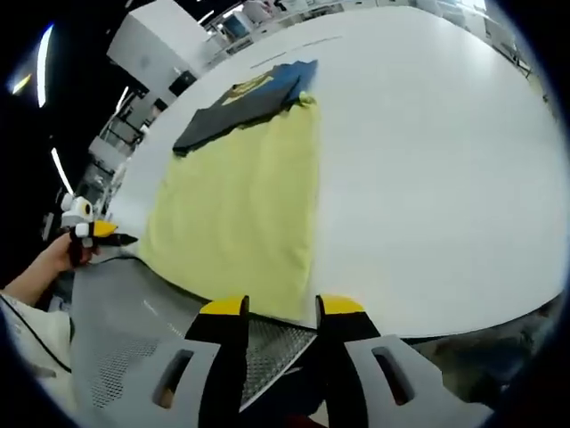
Relative to point (419, 276), point (313, 64) is further back by 16.0 cm.
Point (215, 137) is at a depth of 29.9 cm.
From the lens, point (284, 193) is about 16.8 cm away.
From point (215, 137) to point (372, 105) it is 25.7 cm.
The picture puts point (372, 105) at a depth of 16.0 cm.
The distance from the camera to point (353, 267) is 11.6 cm.
Along the camera's viewing axis, point (369, 231) is 12.0 cm out.
